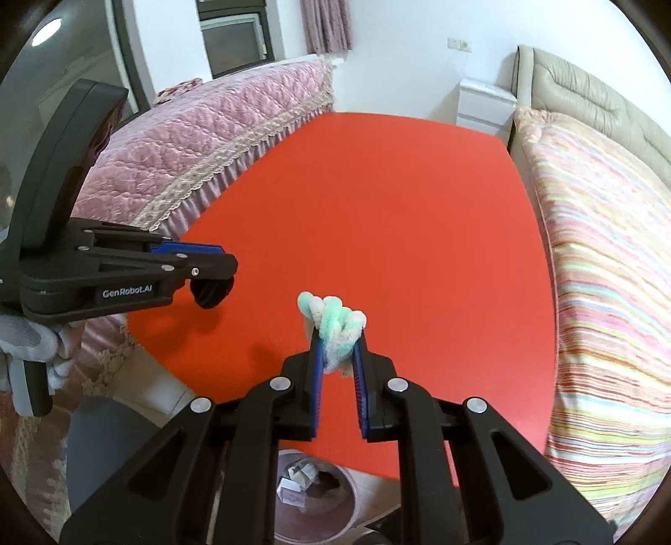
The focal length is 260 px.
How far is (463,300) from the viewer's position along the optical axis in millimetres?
250

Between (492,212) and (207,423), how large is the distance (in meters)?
0.410

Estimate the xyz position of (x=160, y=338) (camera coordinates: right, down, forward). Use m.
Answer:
(-0.211, 0.080, 0.253)

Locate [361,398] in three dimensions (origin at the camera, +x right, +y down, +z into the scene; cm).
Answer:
(0.9, 4.1, 7.6)

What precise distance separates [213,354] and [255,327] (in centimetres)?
5.5

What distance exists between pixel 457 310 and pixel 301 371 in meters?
0.207

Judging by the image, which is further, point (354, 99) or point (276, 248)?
point (354, 99)

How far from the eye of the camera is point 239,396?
0.210 metres

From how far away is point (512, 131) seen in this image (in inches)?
42.81

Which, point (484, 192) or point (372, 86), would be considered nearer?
point (484, 192)

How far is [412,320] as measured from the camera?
244 millimetres

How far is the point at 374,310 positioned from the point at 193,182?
390 mm

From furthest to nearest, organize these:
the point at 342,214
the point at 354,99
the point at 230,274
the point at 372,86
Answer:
the point at 354,99, the point at 372,86, the point at 342,214, the point at 230,274

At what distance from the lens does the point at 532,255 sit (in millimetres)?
275

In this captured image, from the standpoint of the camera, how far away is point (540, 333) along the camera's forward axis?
210 mm

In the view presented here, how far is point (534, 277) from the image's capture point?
25.4cm

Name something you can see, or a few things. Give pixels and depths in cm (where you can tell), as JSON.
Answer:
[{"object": "red bench", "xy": [399, 251], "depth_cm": 30.1}, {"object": "pinkish round waste bin", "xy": [318, 515]}]

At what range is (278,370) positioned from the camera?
0.737 ft
